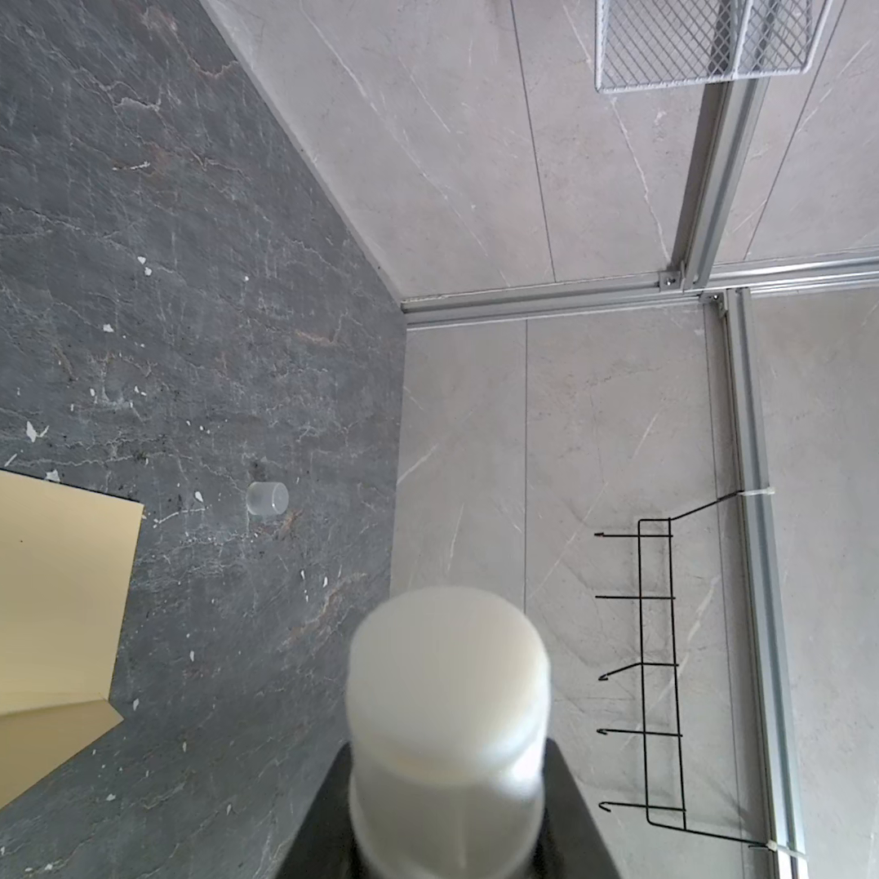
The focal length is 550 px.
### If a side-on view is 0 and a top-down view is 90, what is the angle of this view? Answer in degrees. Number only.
17

